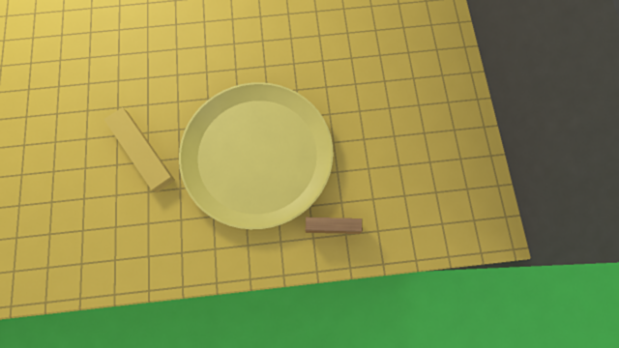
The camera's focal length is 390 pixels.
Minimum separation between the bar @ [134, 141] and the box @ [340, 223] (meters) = 0.194 m
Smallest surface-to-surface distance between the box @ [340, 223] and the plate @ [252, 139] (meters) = 0.008 m
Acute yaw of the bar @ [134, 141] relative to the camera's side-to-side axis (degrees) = 53°
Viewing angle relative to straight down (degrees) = 15°
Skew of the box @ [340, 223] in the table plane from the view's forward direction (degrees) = 89°
